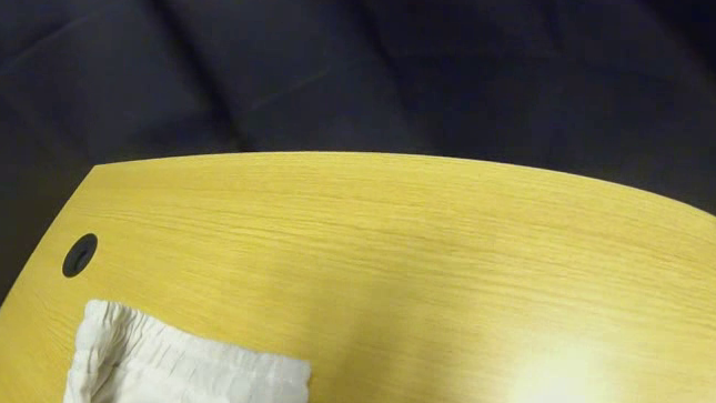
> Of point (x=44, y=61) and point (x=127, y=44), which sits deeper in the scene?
point (x=127, y=44)
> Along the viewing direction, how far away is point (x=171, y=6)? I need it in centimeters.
42.1cm
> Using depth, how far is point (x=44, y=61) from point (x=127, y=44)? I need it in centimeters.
13.2cm
